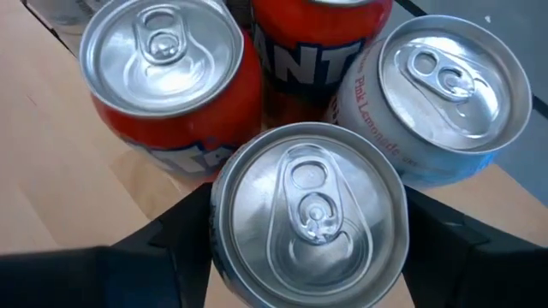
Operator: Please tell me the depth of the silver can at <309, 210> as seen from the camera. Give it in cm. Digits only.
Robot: 7.8
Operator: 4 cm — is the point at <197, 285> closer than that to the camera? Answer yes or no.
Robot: no
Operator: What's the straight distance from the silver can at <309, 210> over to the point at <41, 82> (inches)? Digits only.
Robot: 18.0
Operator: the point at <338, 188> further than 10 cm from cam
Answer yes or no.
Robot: no
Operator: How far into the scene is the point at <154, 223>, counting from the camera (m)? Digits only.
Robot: 0.073
